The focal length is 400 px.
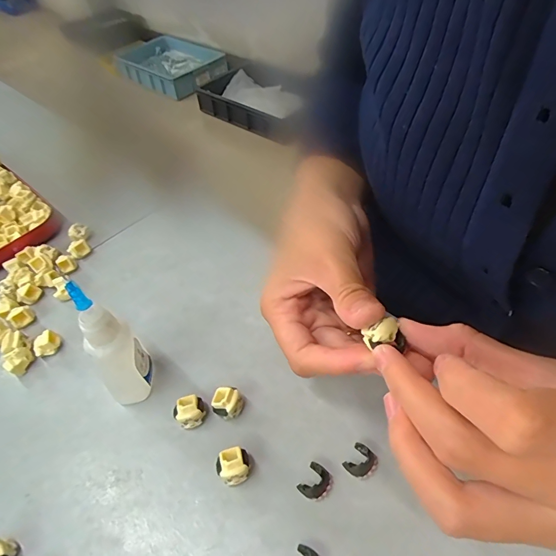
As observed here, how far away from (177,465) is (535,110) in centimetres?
22.9

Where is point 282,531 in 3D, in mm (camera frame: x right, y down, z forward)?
(2, 119, 188)

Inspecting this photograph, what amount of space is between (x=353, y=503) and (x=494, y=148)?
174 millimetres

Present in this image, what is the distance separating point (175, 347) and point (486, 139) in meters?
0.206

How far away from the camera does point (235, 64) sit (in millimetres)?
2235

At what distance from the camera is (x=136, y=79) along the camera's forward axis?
233.1cm

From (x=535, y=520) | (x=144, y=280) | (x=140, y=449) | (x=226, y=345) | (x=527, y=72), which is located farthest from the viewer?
(x=144, y=280)

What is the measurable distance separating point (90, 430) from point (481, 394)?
20.5cm

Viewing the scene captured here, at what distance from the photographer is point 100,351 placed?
20.3 centimetres

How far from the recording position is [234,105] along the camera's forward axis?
1.979 metres

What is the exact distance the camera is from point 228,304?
281 millimetres

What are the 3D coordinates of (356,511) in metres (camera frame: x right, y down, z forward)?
(0.037, 0.111, 0.191)

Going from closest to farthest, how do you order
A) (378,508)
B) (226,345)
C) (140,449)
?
(378,508) → (140,449) → (226,345)

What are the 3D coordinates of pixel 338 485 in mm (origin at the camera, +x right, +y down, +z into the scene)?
(30, 103, 199)

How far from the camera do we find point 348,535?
0.186 metres

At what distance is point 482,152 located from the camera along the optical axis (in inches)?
6.86

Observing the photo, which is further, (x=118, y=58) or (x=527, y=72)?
(x=118, y=58)

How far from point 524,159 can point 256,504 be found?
19.6 centimetres

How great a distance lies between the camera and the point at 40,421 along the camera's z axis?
233mm

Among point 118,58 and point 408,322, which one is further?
point 118,58

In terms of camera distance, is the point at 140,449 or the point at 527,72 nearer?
the point at 527,72

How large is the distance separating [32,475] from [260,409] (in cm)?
12.5

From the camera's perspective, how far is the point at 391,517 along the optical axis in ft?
0.618
